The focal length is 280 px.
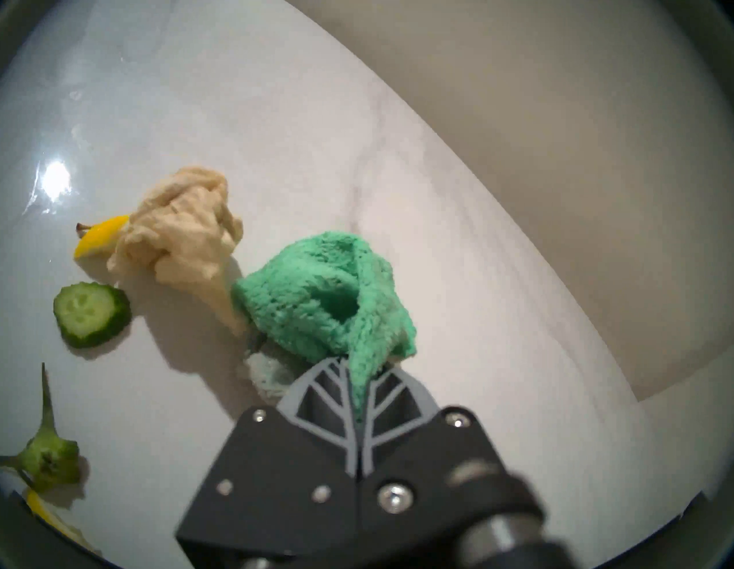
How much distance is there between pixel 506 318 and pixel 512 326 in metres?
0.011

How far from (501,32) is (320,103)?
2.098 feet

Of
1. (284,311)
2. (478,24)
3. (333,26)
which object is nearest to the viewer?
(284,311)

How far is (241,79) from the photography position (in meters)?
0.251

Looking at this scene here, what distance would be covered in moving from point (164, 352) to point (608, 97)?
95.5 cm

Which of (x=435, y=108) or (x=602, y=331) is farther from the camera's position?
(x=602, y=331)

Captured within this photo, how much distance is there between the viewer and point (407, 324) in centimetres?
11.4

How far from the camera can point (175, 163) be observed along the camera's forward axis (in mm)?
152

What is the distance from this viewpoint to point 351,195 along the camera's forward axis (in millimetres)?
253

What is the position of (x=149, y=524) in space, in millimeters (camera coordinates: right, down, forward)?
(-72, 80, 68)

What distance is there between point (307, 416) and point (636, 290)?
3.413ft

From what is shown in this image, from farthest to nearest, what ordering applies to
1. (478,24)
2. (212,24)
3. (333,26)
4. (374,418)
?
1. (333,26)
2. (478,24)
3. (212,24)
4. (374,418)

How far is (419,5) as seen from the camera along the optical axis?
63.6 cm

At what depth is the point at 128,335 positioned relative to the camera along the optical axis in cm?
9.7

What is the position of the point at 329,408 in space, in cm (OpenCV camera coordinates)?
(-1.1, 3.6, 7.9)

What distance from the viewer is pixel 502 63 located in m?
0.628

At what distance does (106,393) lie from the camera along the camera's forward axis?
82mm

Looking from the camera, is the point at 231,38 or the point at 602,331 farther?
the point at 602,331

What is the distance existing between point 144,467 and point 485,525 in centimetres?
10.6

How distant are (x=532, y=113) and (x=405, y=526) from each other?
893mm

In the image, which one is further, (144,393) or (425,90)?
(425,90)

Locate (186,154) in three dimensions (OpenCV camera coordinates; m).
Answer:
(-0.115, -0.083, 0.161)

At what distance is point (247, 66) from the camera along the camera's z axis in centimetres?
27.4
